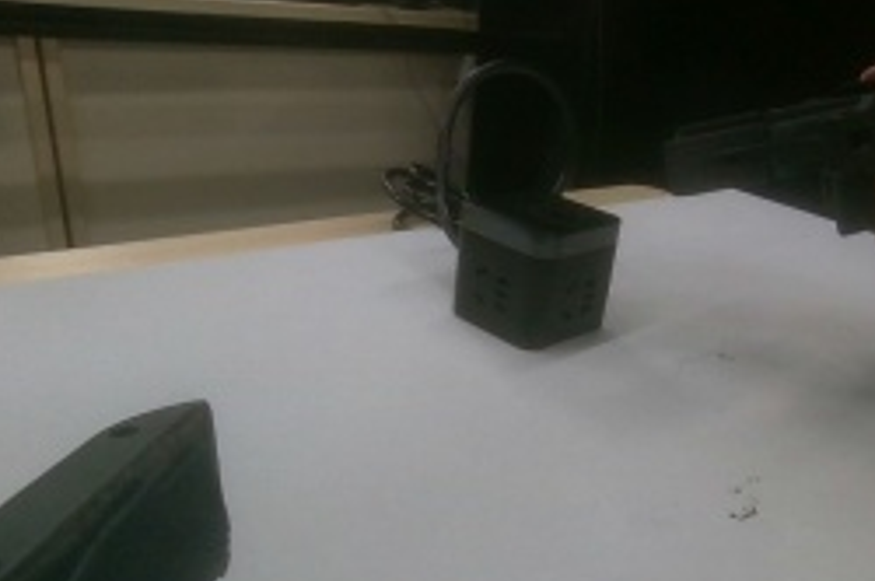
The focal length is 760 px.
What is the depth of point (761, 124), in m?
0.294
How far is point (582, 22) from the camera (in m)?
1.089
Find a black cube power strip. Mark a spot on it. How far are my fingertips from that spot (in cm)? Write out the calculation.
Where the fingertips would meet: pixel (562, 432), depth ≈ 11.4 cm
Black cube power strip: pixel (537, 260), depth ≈ 33.8 cm
Ahead = object depth − fingertip depth = 33.8 − 11.4 = 22.4 cm
Right of the fingertips ≈ 0.8 cm
Down from the fingertips ≈ -6.1 cm
Straight-line distance = √(ahead² + right² + down²) = √(22.4² + 0.8² + (-6.1)²) = 23.2 cm
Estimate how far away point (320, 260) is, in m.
0.427
